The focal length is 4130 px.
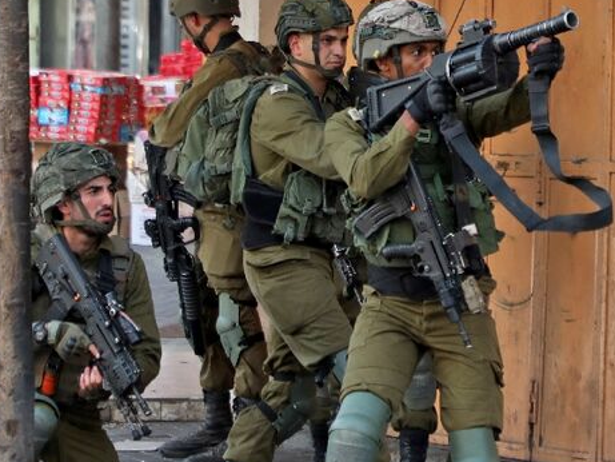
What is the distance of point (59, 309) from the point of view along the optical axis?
1307cm

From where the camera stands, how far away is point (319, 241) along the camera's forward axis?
46.8 feet

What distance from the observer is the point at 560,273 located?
51.5ft

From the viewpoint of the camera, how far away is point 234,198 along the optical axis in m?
14.8

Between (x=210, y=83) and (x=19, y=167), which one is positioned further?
(x=210, y=83)

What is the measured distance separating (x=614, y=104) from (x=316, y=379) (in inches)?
62.7

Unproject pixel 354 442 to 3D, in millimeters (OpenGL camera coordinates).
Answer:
(132, -600, -11712)

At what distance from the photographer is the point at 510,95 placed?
1218 centimetres

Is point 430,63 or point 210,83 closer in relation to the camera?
point 430,63

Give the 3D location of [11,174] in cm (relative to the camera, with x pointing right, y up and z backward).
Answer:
(-83, 16, -1158)

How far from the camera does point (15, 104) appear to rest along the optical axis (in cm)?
1156

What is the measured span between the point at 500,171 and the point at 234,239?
1139mm

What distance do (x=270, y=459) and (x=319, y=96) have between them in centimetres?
131

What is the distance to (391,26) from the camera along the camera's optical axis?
12395 mm

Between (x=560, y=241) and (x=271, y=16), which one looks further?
(x=271, y=16)

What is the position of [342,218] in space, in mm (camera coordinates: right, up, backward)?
(119, 43, -14162)

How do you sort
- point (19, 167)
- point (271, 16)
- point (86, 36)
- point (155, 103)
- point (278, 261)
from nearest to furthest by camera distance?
point (19, 167) < point (278, 261) < point (271, 16) < point (155, 103) < point (86, 36)

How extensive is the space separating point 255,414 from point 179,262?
3062 mm

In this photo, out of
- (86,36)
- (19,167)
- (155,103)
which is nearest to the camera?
(19,167)

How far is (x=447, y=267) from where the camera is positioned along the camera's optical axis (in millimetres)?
11878

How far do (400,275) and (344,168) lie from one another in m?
0.36

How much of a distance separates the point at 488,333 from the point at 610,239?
10.2 feet

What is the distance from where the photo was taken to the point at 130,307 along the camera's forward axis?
13.5m
